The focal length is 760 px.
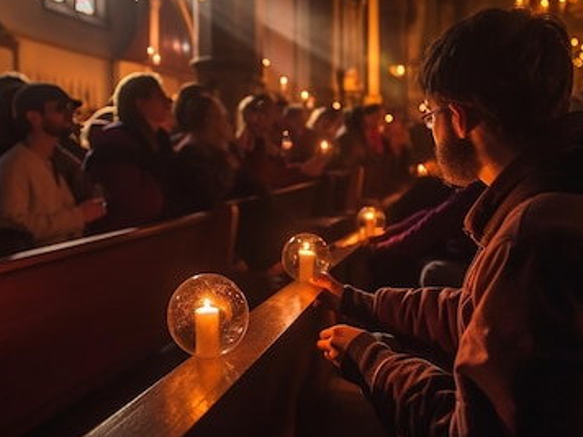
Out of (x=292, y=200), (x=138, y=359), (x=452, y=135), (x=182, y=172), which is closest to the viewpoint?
(x=452, y=135)

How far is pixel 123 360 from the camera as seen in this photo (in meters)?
3.47

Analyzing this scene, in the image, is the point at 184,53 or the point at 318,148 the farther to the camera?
the point at 184,53

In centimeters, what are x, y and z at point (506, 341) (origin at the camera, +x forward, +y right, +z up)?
(127, 35, -20)

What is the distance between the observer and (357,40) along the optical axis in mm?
13356

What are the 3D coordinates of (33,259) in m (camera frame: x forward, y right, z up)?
(2.77, -0.95, -0.15)

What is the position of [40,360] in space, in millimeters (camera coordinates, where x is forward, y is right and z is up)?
(2896, -957, -541)

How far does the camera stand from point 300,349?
2737 millimetres

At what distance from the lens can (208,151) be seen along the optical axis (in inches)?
185

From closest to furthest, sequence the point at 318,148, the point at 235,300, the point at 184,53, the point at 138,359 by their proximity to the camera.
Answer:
the point at 235,300, the point at 138,359, the point at 318,148, the point at 184,53

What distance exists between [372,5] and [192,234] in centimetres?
1173

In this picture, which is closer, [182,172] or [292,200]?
[182,172]

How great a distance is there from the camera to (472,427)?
51.6 inches

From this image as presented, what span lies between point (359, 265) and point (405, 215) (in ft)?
3.11

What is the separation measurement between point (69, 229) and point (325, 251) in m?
1.49

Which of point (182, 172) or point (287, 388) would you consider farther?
point (182, 172)

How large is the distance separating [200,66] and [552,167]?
694cm

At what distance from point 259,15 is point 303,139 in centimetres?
150

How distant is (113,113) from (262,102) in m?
1.35

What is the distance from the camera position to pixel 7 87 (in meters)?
3.95

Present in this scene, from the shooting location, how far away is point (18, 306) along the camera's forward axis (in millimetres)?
2767

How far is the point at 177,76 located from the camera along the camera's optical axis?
21049mm

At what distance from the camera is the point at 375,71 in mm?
15399
